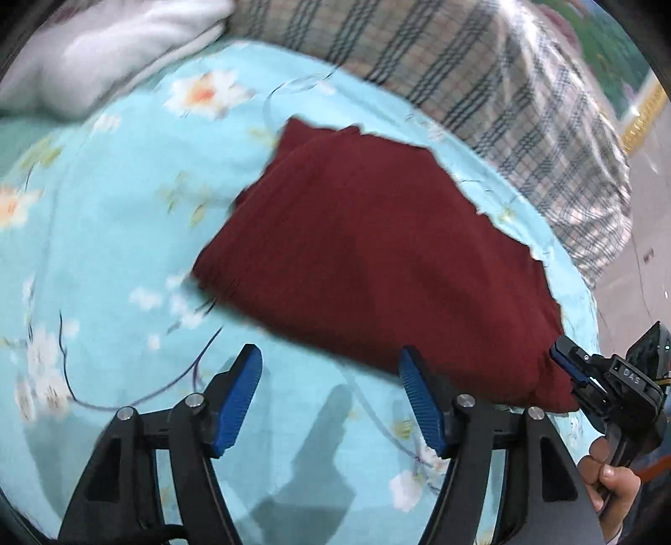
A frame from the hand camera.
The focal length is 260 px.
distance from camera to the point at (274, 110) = 0.23 m
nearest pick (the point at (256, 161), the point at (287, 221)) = the point at (287, 221)
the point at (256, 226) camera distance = 0.14 m
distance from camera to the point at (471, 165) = 0.35 m
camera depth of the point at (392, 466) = 0.12 m
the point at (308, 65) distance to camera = 0.28 m
